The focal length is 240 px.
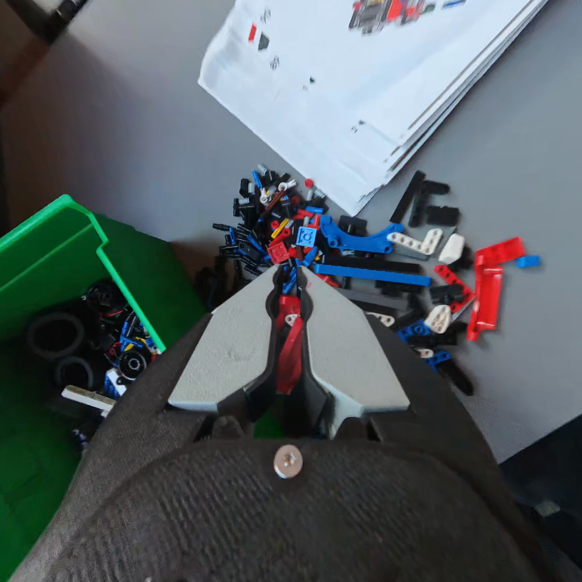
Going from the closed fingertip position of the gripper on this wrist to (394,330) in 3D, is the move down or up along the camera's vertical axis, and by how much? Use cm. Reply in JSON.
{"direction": "down", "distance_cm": 5.1}

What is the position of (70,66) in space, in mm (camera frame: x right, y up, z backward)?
(-214, 217, -236)

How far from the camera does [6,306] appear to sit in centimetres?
19.8

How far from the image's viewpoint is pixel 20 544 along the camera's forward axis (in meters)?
0.189

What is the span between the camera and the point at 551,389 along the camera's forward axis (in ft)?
0.718

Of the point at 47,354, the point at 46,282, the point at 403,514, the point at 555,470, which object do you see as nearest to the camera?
the point at 403,514

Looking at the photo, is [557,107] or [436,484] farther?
[557,107]

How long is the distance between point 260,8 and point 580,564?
2.272 feet

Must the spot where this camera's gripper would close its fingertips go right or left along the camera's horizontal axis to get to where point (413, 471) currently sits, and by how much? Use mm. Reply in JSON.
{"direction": "right", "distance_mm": 25}

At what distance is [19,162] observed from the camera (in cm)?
25.0

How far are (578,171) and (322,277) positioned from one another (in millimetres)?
227

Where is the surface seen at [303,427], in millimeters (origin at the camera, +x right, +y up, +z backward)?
(13, -133, -238)

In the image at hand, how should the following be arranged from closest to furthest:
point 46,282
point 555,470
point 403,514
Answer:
1. point 403,514
2. point 46,282
3. point 555,470

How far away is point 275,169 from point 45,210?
0.551 ft

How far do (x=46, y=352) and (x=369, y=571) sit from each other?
29.8cm

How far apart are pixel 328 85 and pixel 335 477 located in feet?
0.876

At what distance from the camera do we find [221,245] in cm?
23.7

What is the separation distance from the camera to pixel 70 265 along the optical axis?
19.3 centimetres

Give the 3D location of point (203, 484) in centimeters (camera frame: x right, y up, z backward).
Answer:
(-1.7, -3.7, -4.7)

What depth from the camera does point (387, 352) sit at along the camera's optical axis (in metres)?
0.079

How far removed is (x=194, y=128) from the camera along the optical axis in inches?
9.07

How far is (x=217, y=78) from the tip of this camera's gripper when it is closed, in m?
0.203

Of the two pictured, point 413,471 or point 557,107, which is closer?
point 413,471

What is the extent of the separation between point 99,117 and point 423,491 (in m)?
0.353

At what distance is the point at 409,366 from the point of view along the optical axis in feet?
0.245

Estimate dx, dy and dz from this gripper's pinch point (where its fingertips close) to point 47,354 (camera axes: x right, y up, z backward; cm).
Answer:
(-22.1, -7.2, -6.9)
